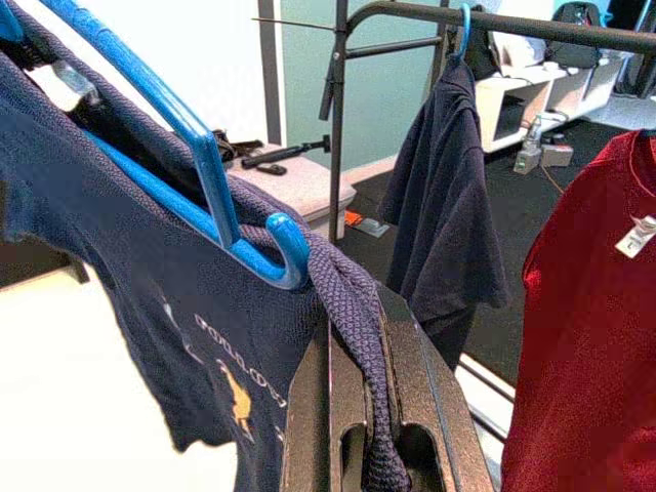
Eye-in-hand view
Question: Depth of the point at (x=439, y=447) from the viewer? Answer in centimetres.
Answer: Maybe 6.1 centimetres.

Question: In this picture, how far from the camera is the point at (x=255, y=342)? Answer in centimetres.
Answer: It's 13.8 centimetres away.

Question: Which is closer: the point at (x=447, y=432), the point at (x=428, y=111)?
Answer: It's the point at (x=447, y=432).

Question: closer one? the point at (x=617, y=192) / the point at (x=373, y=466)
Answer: The point at (x=373, y=466) is closer.

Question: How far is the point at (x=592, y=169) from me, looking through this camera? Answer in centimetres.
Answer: Roughly 50.4 centimetres from the viewpoint.

